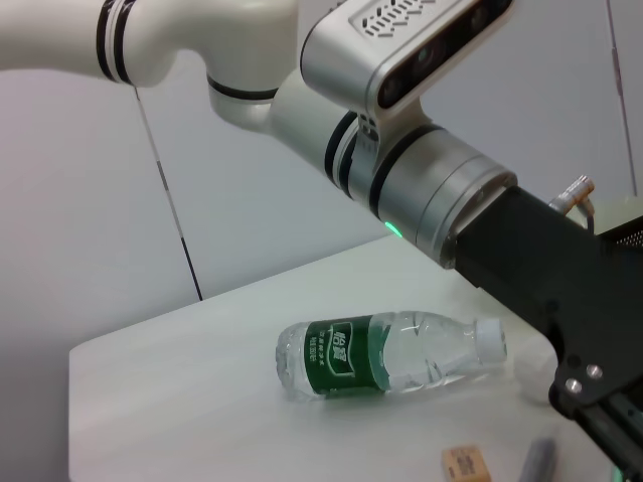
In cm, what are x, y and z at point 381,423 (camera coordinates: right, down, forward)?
(4.3, 13.1, 43.8)

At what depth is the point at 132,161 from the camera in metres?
0.877

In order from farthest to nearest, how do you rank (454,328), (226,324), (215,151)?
(215,151) → (226,324) → (454,328)

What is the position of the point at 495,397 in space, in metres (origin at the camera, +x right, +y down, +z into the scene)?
(0.123, 0.111, 0.433)

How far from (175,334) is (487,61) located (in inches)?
20.93

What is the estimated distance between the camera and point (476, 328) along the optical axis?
1.467 feet

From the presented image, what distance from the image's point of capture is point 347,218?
0.990m

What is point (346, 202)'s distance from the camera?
3.229 ft

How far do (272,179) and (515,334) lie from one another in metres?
0.514

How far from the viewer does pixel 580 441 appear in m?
0.362

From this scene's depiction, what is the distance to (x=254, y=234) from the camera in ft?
3.106

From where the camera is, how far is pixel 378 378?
452mm

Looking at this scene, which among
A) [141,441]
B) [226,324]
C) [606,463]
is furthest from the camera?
[226,324]

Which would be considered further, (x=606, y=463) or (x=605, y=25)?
(x=605, y=25)

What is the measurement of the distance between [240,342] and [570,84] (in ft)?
1.537

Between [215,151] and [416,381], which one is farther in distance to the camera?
[215,151]

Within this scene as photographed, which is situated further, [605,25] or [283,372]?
[605,25]

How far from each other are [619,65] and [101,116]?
2.140 feet

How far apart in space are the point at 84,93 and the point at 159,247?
0.236 m

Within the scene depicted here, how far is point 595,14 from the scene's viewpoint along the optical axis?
62.9cm

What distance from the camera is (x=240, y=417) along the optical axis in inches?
19.83

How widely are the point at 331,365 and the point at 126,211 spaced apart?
1.732ft

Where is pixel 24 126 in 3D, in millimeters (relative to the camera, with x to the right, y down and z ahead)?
(-396, -153, 827)
